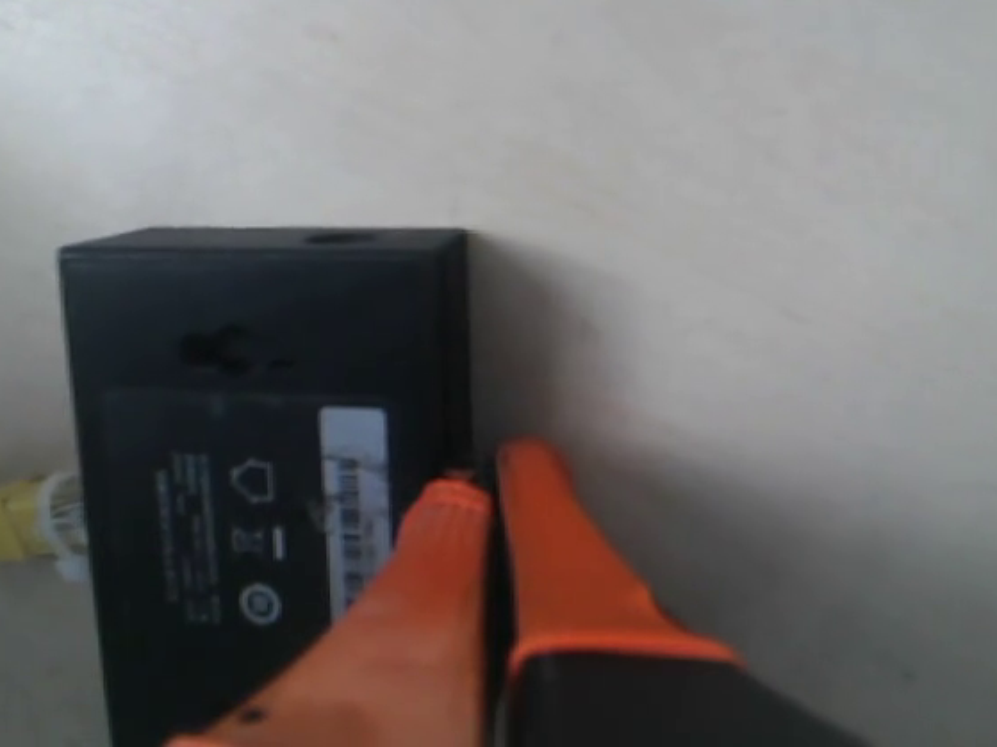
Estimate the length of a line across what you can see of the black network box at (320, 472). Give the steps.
Physical span: about 5.1 cm
Opposite edges: (86, 494), (468, 459)
Span in the image = sqrt((468 - 86)^2 + (494 - 459)^2) = 384 px
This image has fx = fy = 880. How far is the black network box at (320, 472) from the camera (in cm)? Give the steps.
Depth = focal length * physical span / span in the image = 880 * 5.1 / 384 = 11.7 cm
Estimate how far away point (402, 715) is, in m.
0.062
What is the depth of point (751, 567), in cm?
13.3
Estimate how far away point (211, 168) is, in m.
0.141
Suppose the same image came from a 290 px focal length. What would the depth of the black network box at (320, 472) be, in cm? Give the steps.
Depth = focal length * physical span / span in the image = 290 * 5.1 / 384 = 3.9 cm
